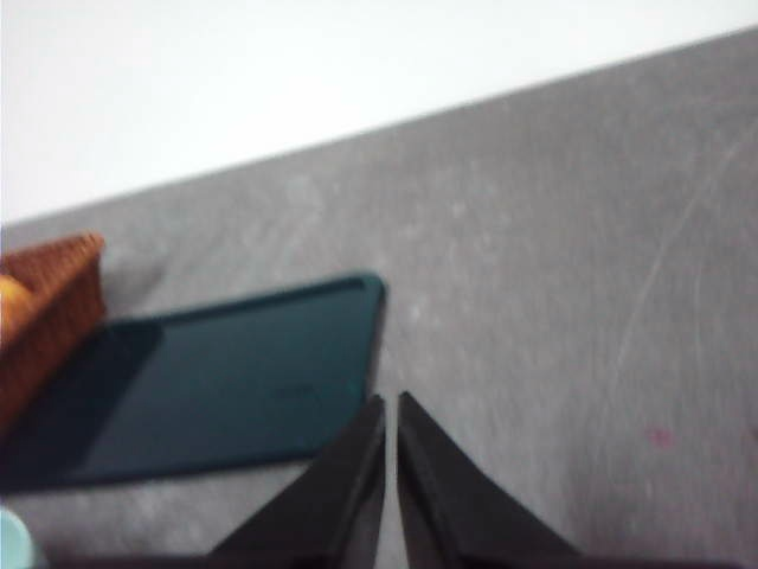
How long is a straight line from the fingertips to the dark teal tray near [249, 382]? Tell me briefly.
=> Measured at the fingertips, my distance to the dark teal tray near [249, 382] is 9.6 in.
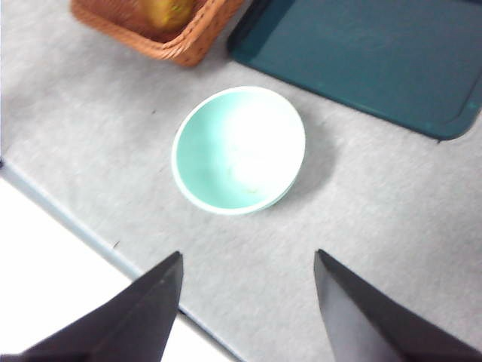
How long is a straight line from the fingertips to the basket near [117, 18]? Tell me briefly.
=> Measured at the fingertips, my distance to the basket near [117, 18] is 17.4 in.
